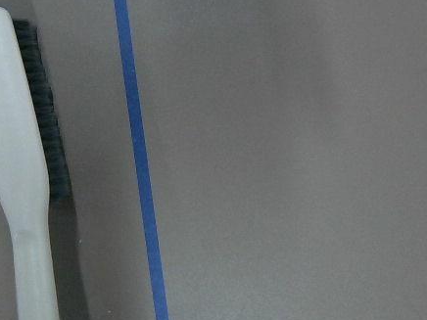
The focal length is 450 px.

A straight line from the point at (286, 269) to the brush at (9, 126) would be 229 millimeters long.
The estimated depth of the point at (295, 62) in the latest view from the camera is 352 millimeters.
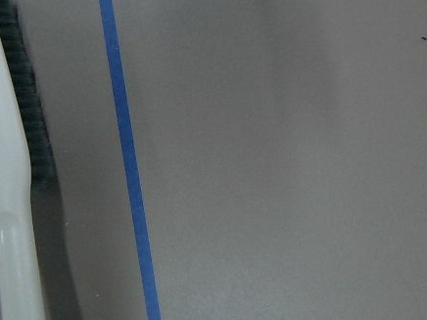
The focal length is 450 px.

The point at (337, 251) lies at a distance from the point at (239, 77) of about 151 millimeters.
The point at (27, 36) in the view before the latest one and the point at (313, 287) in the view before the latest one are 291 millimeters apart.
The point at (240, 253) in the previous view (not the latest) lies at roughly 359 millimeters from the camera.
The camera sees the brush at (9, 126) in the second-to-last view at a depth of 301 millimeters.
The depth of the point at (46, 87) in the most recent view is 344 millimeters.
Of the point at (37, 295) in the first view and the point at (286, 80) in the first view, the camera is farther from the point at (286, 80) in the first view.
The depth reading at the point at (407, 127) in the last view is 344 millimeters.
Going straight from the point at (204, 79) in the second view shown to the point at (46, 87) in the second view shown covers 122 millimeters.
